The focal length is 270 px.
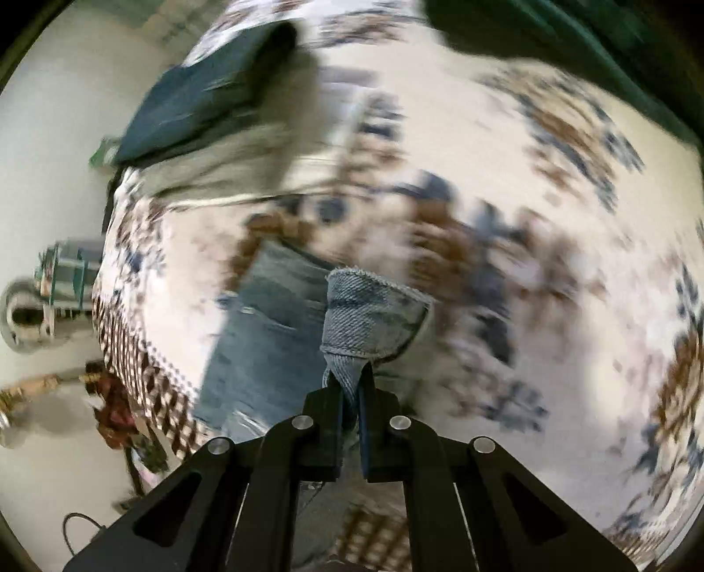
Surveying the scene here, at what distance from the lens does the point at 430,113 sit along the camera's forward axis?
0.20 meters

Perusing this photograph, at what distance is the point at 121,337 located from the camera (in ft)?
1.25

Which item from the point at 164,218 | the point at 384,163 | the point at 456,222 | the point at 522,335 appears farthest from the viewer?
the point at 164,218

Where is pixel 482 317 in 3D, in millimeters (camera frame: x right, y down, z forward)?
(95, 14, 178)

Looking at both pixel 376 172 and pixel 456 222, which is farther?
pixel 376 172

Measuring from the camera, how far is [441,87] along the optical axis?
0.638 feet

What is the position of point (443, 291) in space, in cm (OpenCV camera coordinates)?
(6.8, -0.6, 19.0)

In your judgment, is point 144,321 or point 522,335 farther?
point 144,321

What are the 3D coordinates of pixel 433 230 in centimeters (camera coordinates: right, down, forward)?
(6.3, -5.2, 19.6)

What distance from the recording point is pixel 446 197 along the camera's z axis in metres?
0.19

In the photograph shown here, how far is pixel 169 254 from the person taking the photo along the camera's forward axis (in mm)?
315

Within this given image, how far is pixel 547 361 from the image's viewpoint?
0.16 m

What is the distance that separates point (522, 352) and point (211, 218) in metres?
0.34

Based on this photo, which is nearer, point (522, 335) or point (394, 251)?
point (522, 335)

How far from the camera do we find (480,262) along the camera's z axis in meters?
0.18

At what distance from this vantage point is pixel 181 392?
0.30 m

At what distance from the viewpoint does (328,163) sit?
232 millimetres

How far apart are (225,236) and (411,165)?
0.680 feet

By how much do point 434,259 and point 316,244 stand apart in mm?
101

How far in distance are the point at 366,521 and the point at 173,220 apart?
1.450ft

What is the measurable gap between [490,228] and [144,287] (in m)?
0.47

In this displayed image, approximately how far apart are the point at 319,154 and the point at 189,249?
7.81 inches

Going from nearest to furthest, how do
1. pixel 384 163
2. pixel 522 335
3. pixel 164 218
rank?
pixel 522 335, pixel 384 163, pixel 164 218
